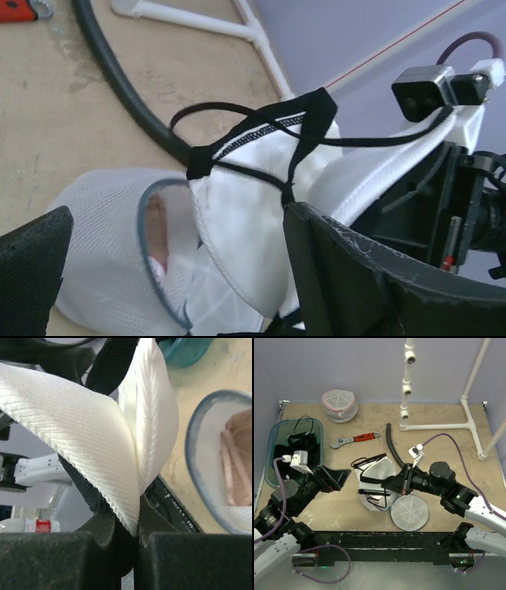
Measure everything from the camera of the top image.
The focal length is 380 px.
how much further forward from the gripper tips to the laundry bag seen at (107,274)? 0.039 metres from the fingertips.
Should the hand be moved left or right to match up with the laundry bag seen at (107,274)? From what I can see, left.
